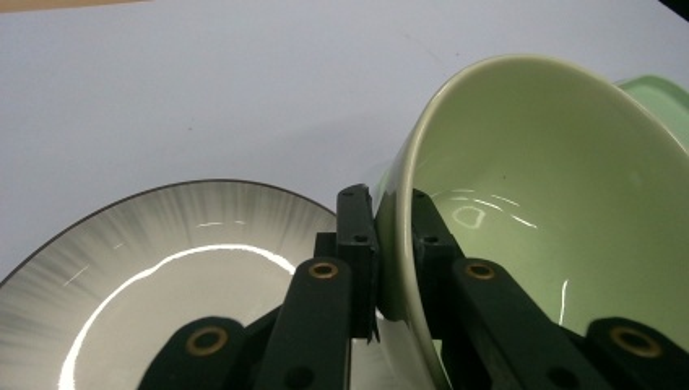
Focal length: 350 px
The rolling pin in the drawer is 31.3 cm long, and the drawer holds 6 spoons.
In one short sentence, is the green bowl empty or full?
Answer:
The green bowl looks empty.
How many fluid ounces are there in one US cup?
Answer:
8 fluid ounces
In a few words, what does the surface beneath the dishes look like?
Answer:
A plain, whitish flat surface
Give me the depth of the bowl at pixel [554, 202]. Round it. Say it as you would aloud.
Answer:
Twelve centimetres
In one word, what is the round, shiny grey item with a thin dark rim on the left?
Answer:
Plate
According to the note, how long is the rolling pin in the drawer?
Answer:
31.3 cm
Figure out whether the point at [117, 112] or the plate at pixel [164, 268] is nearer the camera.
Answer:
The plate at pixel [164, 268]
